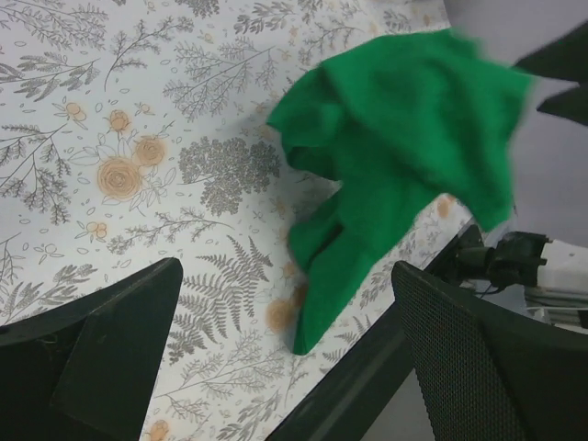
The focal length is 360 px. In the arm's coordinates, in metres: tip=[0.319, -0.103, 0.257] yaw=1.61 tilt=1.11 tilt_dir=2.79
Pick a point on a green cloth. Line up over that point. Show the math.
Green cloth: pixel (405, 118)
Spot straight below the gripper: (130, 262)
Gap right in the image ~ 0.161 m
Gap up in the image ~ 0.120 m
Image right, in the arm's axes = (cos(yaw), sin(yaw)) = (cos(1.61), sin(1.61)) = (-0.039, 0.999)
Image up, in the arm's axes = (-sin(yaw), cos(yaw)) = (-0.999, -0.039)
Move = gap right * image right + gap up * image up = 0.161 * (-0.039, 0.999) + 0.120 * (-0.999, -0.039) = (-0.126, 0.156) m
New position = tip + move = (0.319, -0.103) + (-0.126, 0.156) = (0.193, 0.053) m
Length of the move = sqrt((-0.126)**2 + 0.156**2) = 0.201 m
Lined up already (within 0.02 m)? 0.201 >= 0.02, so no
